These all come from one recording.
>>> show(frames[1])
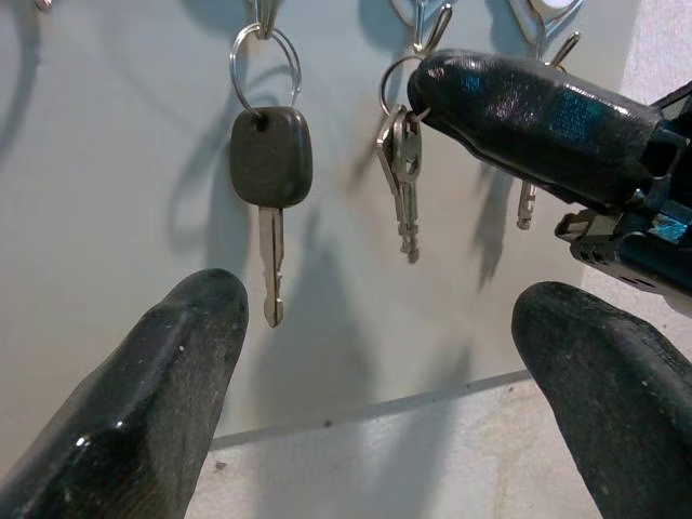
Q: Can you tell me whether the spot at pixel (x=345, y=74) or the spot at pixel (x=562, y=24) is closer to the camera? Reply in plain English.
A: I'd say the spot at pixel (x=345, y=74).
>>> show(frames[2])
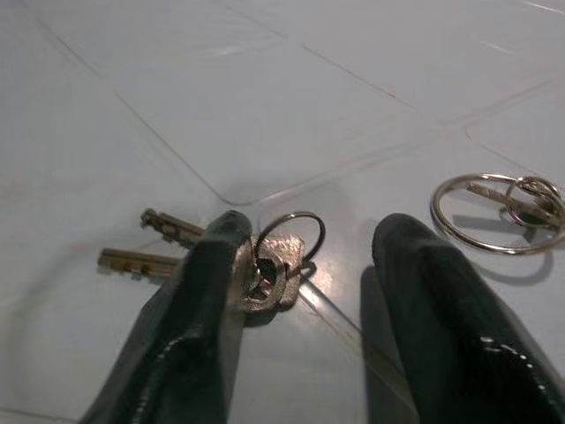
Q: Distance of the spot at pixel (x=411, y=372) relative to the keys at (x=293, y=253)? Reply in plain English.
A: The distance is about 45 mm.
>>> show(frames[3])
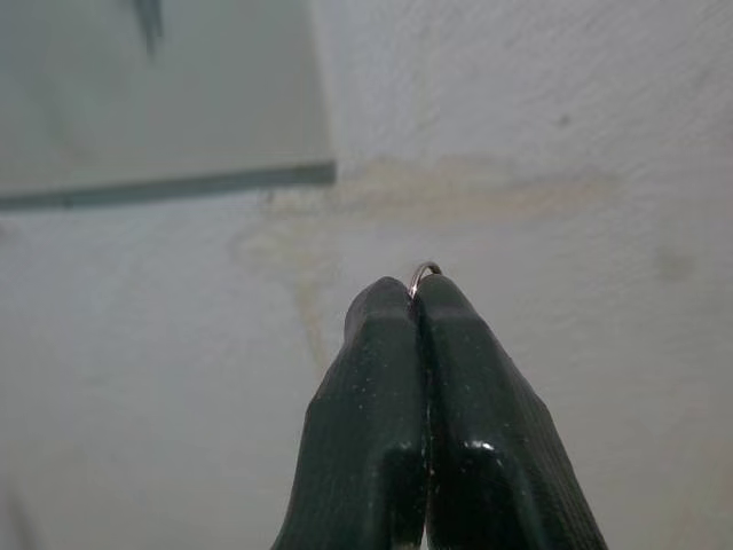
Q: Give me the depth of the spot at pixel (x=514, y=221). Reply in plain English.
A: 222 mm.
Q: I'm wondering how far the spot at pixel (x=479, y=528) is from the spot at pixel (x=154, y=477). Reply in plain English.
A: Looks like 375 mm.
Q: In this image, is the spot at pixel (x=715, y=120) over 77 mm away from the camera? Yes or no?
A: yes
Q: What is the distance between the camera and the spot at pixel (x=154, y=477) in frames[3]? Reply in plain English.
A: Estimated at 363 mm.
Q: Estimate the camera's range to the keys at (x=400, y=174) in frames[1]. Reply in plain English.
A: Depth: 162 mm.
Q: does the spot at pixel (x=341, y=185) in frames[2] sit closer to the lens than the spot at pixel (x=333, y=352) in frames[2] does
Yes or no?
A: no
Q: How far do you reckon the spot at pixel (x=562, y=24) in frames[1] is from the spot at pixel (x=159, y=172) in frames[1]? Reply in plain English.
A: That's roughly 174 mm.
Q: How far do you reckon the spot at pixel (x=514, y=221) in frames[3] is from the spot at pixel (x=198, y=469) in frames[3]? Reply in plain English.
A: Around 289 mm, point to point.
